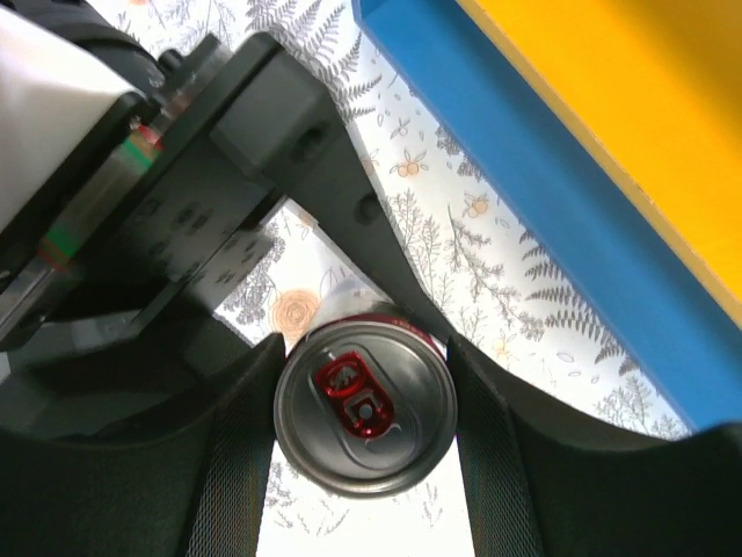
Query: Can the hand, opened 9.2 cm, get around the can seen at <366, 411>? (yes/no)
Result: Yes.
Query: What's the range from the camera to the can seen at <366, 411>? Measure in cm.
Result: Approximately 12.6 cm.
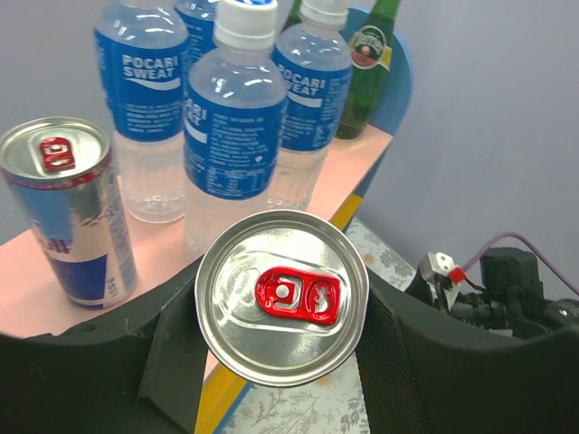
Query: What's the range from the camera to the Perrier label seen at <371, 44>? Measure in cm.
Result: Approximately 39.6 cm.
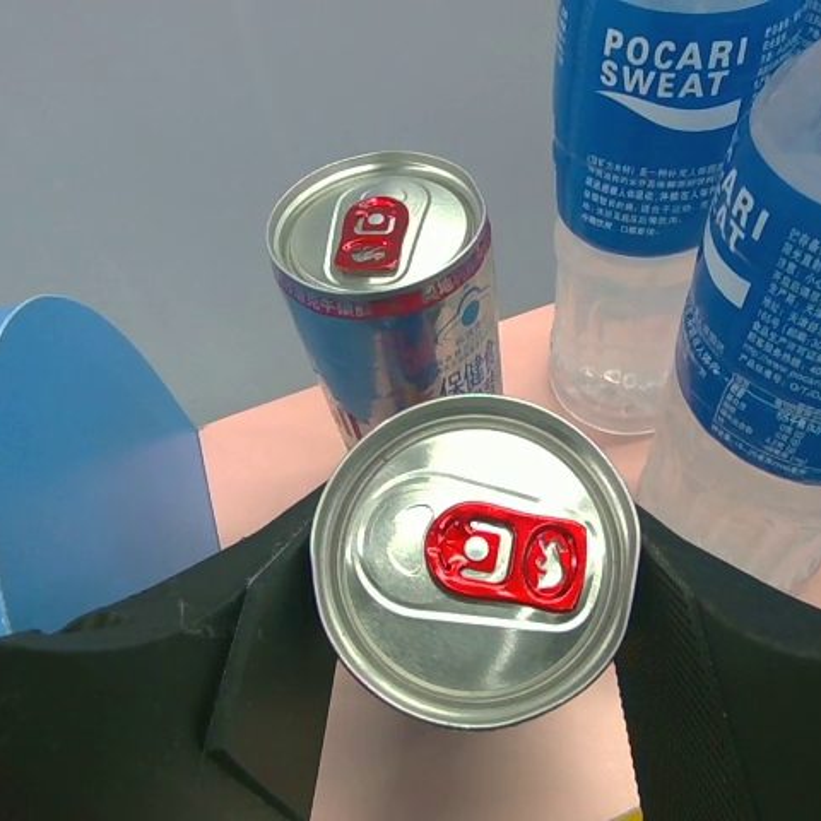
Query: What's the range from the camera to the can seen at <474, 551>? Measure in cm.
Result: Approximately 10.4 cm.
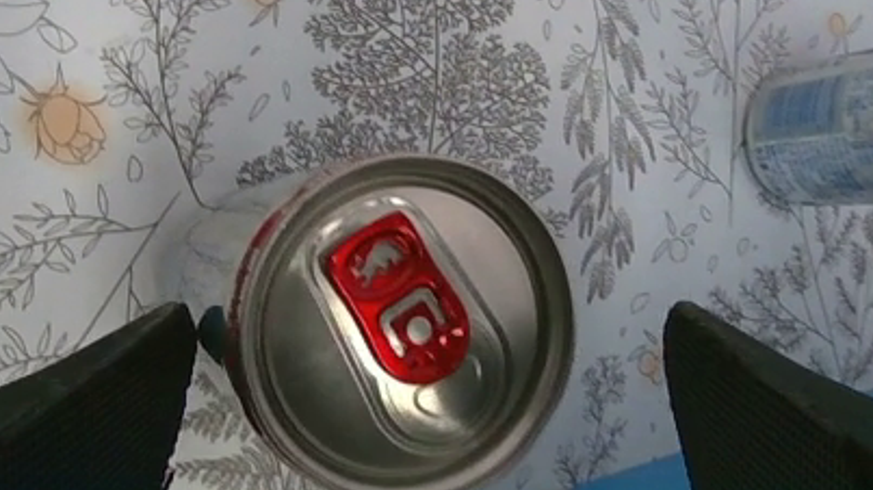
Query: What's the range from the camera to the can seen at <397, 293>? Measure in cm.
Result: Approximately 12.2 cm.
